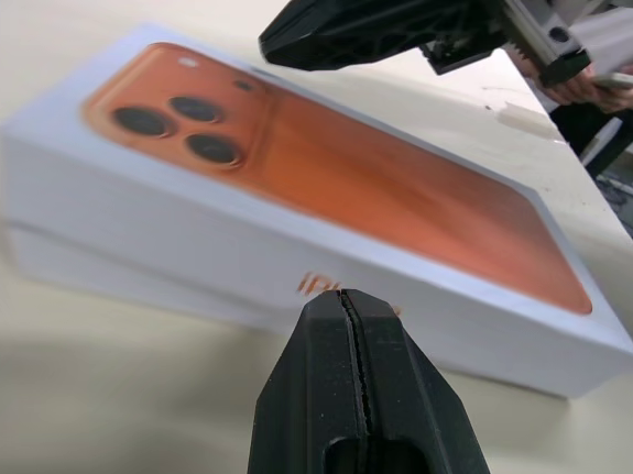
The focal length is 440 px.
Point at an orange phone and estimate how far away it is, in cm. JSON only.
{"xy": [179, 107], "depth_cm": 12.3}
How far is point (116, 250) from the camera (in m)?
0.112
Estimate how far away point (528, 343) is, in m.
0.126
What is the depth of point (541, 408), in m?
0.143
